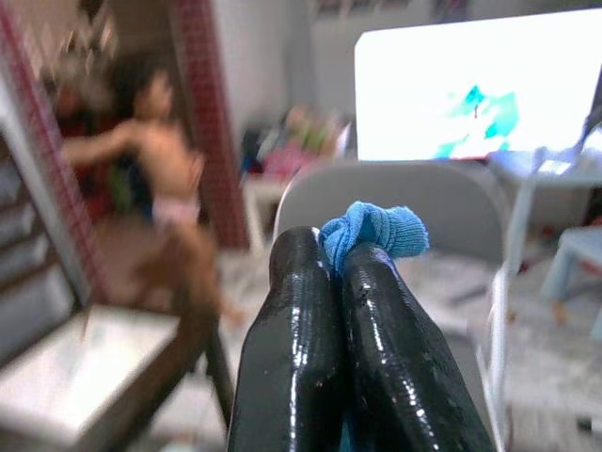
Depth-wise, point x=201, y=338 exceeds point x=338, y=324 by 788 mm.
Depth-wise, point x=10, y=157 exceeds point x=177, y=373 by 121 mm.
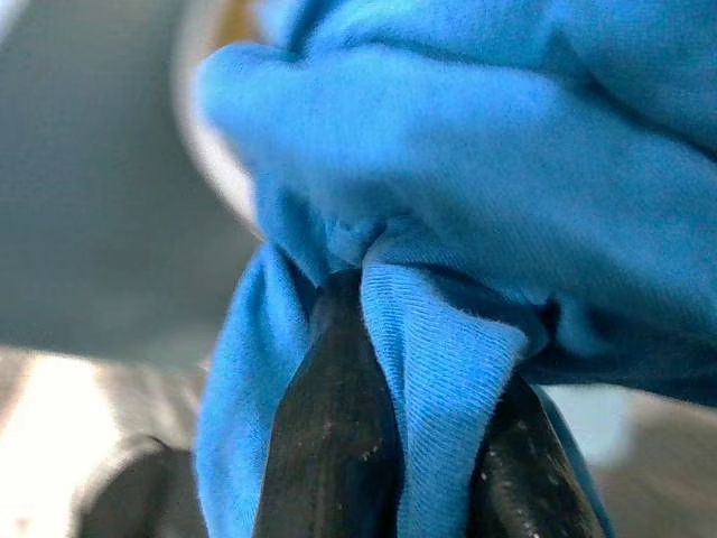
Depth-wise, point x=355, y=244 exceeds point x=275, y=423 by 25 mm.
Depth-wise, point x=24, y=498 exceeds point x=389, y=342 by 777 mm.
